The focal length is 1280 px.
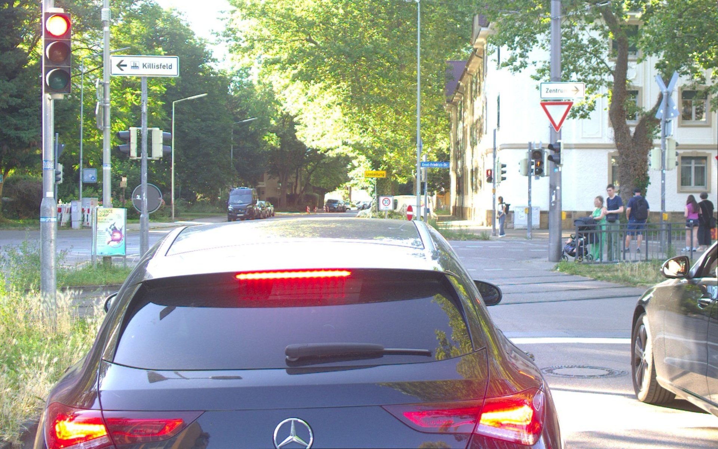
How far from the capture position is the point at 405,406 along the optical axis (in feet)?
12.0

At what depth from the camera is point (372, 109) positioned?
2486 inches

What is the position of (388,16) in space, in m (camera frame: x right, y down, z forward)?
(1.55, -9.88, 62.77)

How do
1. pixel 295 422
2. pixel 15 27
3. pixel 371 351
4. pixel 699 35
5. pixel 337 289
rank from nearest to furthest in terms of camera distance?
1. pixel 295 422
2. pixel 371 351
3. pixel 337 289
4. pixel 699 35
5. pixel 15 27

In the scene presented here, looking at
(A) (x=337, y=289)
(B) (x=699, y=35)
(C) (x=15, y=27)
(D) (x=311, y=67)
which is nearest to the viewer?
(A) (x=337, y=289)

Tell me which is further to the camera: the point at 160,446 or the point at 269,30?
the point at 269,30

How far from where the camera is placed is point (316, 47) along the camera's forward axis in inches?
2459

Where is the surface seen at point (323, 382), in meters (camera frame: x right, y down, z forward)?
(-0.10, 0.47, 3.75)

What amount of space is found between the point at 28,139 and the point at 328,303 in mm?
56854

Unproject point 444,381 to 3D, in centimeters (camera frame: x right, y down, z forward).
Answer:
(26, 47, 374)

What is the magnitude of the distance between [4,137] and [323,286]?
188 feet

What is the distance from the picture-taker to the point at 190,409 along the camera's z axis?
3601 mm

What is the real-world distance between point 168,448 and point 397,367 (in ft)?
2.32

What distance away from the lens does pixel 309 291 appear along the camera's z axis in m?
4.12

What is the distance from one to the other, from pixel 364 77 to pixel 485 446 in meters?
63.7

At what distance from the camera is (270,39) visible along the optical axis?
65706mm

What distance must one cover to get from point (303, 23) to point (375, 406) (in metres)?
64.9

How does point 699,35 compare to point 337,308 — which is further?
point 699,35

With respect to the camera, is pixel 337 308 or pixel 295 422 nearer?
pixel 295 422

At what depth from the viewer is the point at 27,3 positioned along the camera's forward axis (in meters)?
72.9

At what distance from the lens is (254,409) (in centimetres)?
355

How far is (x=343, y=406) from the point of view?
3679mm

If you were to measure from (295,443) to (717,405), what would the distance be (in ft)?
16.1
